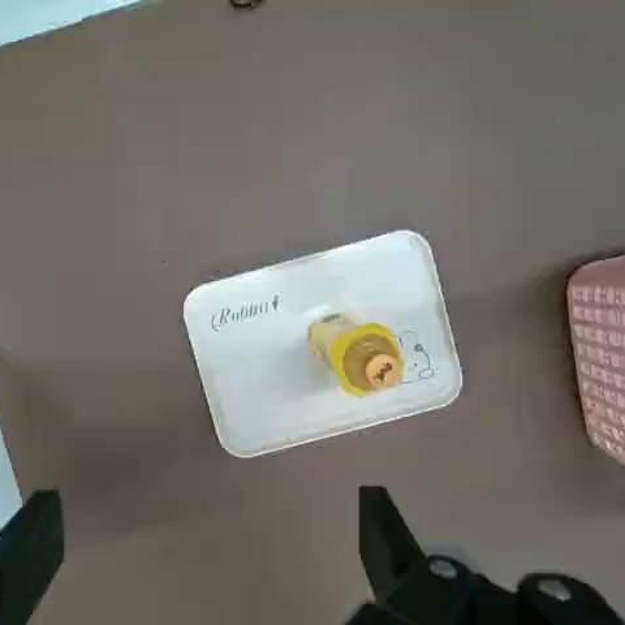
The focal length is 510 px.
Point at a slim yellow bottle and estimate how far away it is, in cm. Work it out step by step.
Position in the image: (363, 354)
Endpoints: (333, 370), (388, 328)
Apparent span = sqrt((388 - 333)^2 + (370 - 328)^2) = 69 px
Real span: about 6.1 cm
Distance = focal length * real span / apparent span = 510 * 6.1 / 69 = 45.1 cm
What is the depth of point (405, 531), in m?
0.11
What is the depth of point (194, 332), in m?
0.62
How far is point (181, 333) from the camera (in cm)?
62.3
